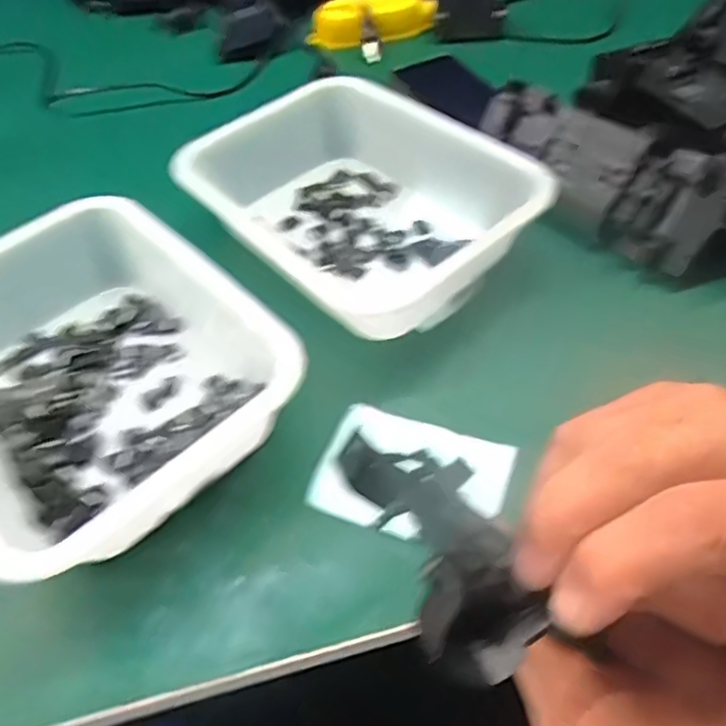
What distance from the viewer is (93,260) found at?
1.480 ft

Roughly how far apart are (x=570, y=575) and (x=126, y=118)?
0.651 meters

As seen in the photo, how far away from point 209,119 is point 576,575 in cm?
61.7

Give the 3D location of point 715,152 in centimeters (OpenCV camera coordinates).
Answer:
(24.0, -14.3, 40.9)

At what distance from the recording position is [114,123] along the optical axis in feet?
2.086

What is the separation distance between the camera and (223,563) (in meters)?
0.322

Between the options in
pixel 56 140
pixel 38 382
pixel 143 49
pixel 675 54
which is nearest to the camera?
pixel 38 382

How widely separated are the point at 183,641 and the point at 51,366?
21.7 centimetres

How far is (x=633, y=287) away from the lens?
42.5cm

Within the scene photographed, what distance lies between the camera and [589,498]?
161mm

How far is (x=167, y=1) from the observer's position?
0.807 meters

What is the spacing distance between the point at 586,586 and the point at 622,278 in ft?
1.048

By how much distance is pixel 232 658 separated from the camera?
0.294 m

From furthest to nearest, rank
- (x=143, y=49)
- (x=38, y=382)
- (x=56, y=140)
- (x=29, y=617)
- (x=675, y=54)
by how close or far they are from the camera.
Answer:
(x=143, y=49)
(x=56, y=140)
(x=675, y=54)
(x=38, y=382)
(x=29, y=617)

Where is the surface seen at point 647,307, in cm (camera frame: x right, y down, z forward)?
(20.0, -3.9, 42.3)

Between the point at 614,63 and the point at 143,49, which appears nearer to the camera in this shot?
the point at 614,63

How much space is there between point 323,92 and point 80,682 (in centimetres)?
45.3

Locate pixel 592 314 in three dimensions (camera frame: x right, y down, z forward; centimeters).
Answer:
(16.3, -3.4, 42.5)

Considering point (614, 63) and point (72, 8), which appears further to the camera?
point (72, 8)

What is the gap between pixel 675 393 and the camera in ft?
0.618

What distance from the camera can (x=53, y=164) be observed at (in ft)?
2.025

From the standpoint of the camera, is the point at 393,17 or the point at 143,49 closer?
the point at 393,17

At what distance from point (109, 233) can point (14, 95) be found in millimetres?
348
